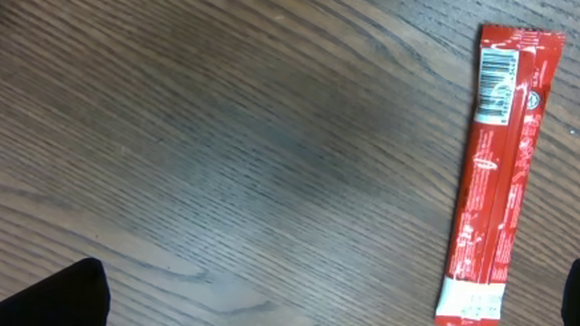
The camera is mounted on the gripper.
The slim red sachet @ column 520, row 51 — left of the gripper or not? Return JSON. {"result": false}
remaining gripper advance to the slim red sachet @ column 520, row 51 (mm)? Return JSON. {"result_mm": 113}
